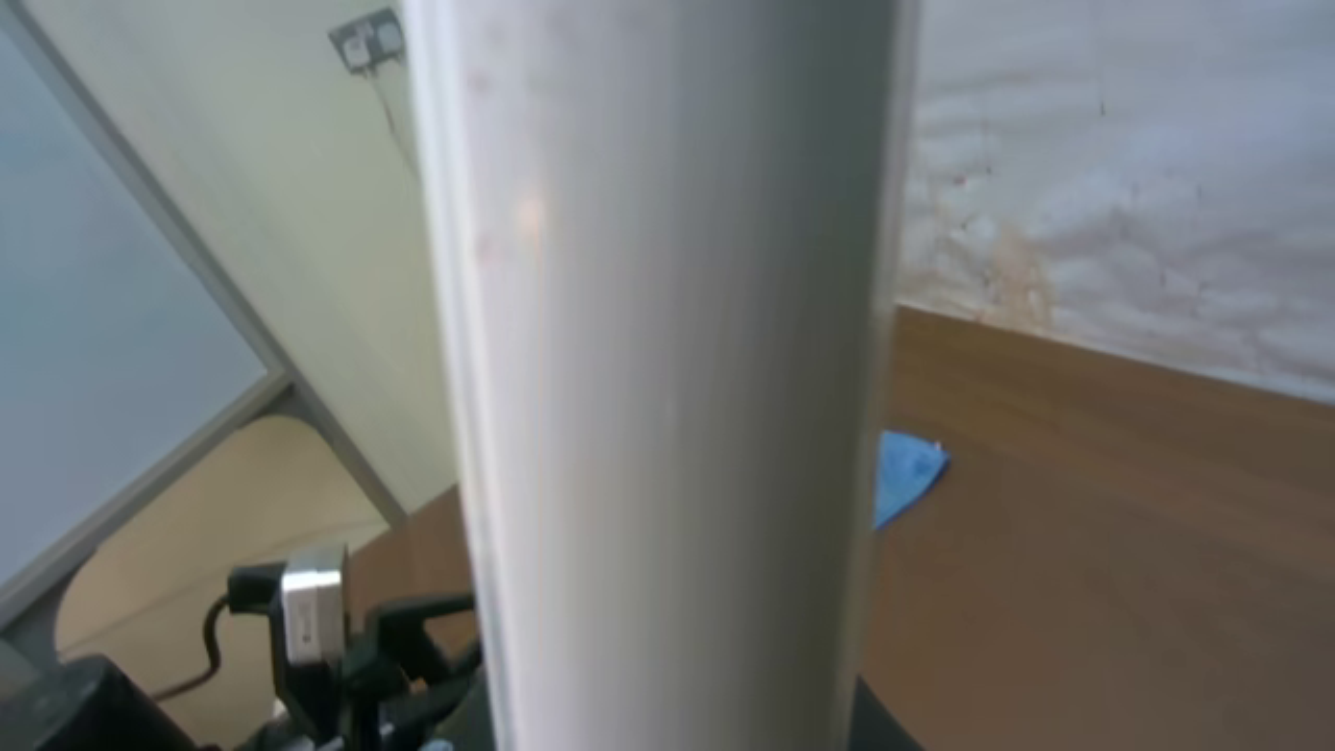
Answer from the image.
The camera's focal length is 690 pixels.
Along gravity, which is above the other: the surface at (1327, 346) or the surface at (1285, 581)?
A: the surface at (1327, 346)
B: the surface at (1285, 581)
A
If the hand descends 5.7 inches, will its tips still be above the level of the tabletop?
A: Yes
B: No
A
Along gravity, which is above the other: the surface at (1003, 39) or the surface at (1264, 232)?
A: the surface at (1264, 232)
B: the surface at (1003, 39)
B
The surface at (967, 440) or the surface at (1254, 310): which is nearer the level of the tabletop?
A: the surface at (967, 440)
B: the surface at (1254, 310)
A
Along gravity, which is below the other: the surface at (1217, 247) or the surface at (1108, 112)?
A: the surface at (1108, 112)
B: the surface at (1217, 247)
B
